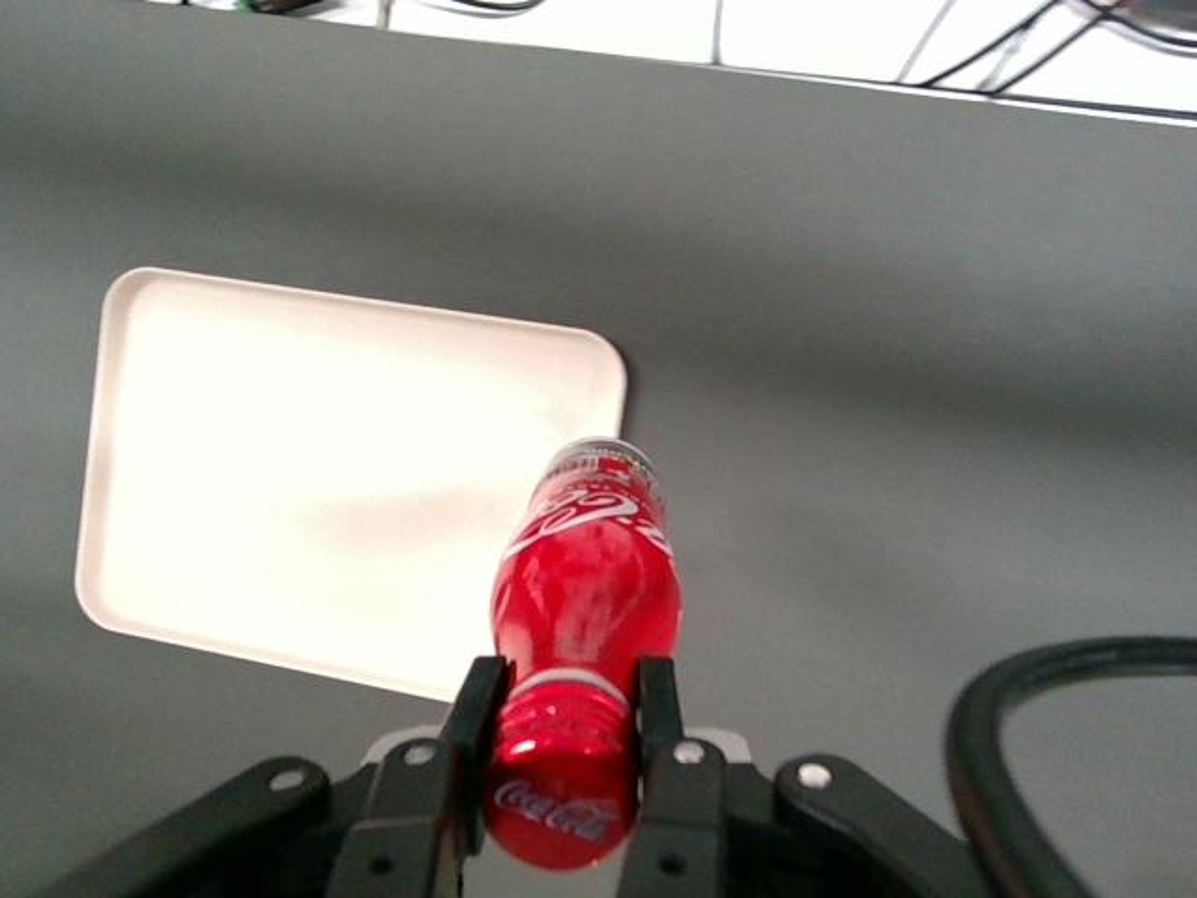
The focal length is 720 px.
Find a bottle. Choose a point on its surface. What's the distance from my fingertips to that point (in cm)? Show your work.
Where the fingertips would meet: at (561, 697), depth ~ 15.5 cm
Bottle: at (584, 590), depth ~ 15.3 cm
Ahead = object depth - fingertip depth = 15.3 - 15.5 = -0.2 cm
Right of the fingertips ~ 0.5 cm
Down from the fingertips ~ -2.4 cm
Distance = sqrt(ahead**2 + right**2 + down**2) = sqrt((-0.2)**2 + 0.5**2 + (-2.4)**2) = 2.5 cm
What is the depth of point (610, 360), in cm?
48.3
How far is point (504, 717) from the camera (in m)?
0.123
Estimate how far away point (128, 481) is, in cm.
52.1
